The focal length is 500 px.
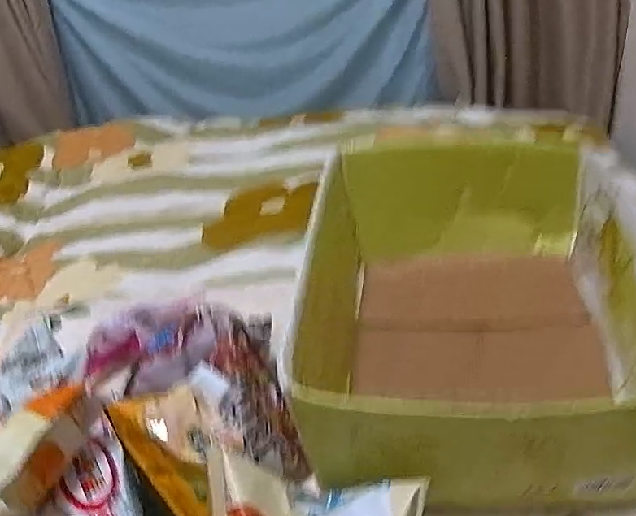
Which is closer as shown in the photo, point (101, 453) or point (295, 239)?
point (101, 453)

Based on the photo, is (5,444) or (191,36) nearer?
(5,444)

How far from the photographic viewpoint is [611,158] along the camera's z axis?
3.359ft

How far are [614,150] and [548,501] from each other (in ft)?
3.57

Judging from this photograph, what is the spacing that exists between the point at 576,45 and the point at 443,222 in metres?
1.20

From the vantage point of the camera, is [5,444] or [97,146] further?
[97,146]

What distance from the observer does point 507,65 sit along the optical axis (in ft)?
4.53

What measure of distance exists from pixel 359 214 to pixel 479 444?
29.7 cm

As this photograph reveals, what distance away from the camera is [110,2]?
1423 mm

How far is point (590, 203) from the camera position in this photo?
42.3 cm

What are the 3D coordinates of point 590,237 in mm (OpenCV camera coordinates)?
(256, -32, 427)

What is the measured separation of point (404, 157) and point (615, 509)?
352 millimetres

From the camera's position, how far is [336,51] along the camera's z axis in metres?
1.53

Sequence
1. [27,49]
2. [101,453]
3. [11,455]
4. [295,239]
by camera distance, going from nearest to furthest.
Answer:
1. [11,455]
2. [101,453]
3. [295,239]
4. [27,49]

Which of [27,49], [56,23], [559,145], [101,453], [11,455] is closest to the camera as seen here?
[11,455]

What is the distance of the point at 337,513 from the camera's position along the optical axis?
234 millimetres

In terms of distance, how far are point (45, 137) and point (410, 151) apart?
49.76 inches

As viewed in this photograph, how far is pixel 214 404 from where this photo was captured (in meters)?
0.31

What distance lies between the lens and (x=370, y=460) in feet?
0.84

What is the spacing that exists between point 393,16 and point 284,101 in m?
0.46

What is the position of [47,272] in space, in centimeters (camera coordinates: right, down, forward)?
(-58.4, 0.4, 97.6)

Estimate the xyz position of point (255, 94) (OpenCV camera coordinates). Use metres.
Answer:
(-0.204, -0.565, 1.631)

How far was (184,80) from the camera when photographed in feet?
5.26
